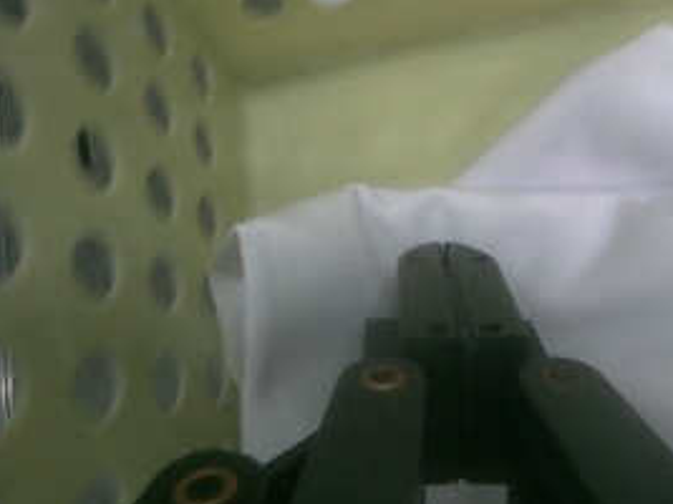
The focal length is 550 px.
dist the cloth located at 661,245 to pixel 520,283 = 2 centimeters.
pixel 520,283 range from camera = 9 centimeters.
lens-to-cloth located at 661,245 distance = 8 centimeters.
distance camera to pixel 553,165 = 10 centimeters.
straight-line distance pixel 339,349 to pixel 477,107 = 6 centimeters.
